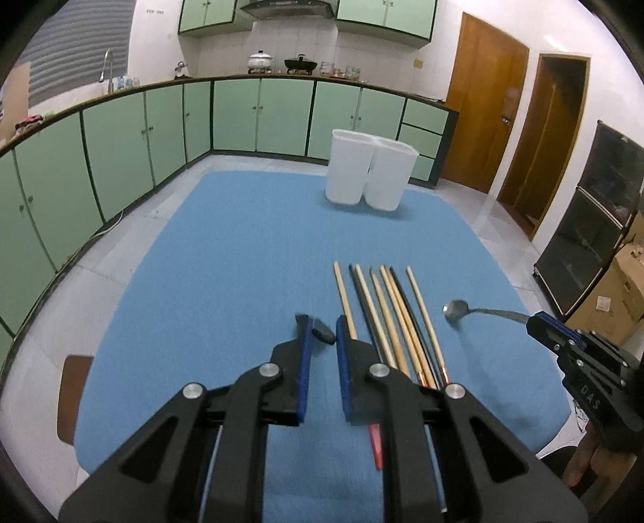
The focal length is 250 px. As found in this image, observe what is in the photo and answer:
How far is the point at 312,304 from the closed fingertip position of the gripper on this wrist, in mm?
131

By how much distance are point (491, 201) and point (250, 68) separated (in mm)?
2888

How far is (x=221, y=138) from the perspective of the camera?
1971 millimetres

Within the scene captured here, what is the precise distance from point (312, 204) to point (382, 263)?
0.17 metres

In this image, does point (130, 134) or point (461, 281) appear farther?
point (130, 134)

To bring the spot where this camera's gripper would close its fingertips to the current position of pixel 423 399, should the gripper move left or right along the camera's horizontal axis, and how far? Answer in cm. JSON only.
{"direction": "right", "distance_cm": 3.1}

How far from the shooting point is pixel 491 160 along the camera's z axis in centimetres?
220.8

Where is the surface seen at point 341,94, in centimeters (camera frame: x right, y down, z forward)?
(14.3, -135.0, 163.9)

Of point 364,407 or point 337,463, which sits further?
point 337,463

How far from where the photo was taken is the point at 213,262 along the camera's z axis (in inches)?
11.28

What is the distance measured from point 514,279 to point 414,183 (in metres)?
1.24

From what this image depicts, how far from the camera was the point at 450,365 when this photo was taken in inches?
8.67

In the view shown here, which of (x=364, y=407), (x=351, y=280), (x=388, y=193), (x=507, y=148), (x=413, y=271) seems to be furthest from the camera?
(x=507, y=148)

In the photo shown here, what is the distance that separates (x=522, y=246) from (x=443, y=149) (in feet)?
3.57

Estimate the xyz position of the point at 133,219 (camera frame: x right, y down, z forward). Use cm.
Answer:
(-115.0, -26.5, 114.8)

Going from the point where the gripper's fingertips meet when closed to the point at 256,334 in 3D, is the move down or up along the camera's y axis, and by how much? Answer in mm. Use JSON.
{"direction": "down", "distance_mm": 32}

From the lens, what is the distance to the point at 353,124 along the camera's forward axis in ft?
5.90

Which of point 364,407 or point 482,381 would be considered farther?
point 482,381

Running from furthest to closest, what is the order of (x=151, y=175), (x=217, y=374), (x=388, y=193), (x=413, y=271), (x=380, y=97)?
(x=380, y=97)
(x=151, y=175)
(x=388, y=193)
(x=413, y=271)
(x=217, y=374)

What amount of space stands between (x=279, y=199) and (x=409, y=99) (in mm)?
1832

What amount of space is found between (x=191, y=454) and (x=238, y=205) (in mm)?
396

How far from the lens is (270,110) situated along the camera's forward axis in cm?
178.3

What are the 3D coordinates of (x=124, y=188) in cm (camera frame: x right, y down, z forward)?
(-121.0, -45.4, 108.4)

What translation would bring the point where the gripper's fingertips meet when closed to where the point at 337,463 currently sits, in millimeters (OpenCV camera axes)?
(11, 118, 13)

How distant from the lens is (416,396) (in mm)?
61

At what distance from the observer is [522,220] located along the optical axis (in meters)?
2.05

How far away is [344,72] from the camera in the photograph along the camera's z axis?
166.2 cm
